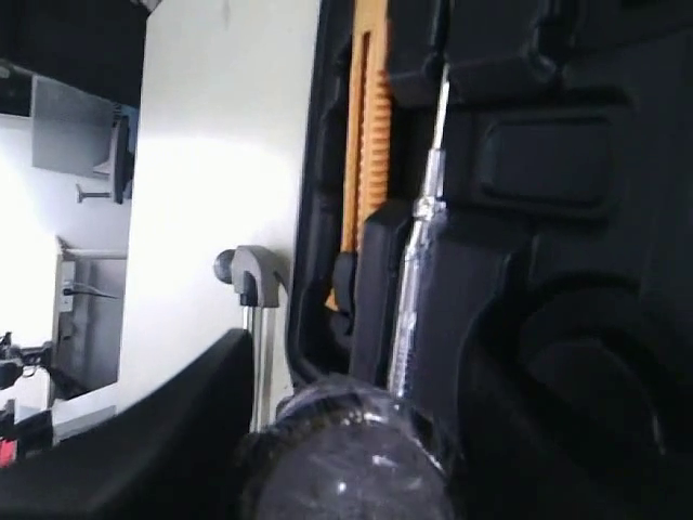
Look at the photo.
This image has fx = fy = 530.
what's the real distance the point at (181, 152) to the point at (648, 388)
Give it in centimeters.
46.3
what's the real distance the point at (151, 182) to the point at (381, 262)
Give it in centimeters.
48.8
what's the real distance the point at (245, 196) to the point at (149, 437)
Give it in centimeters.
28.9
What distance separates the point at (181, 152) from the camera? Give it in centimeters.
49.9
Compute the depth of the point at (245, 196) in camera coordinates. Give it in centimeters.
35.2
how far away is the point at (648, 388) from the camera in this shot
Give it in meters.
0.101
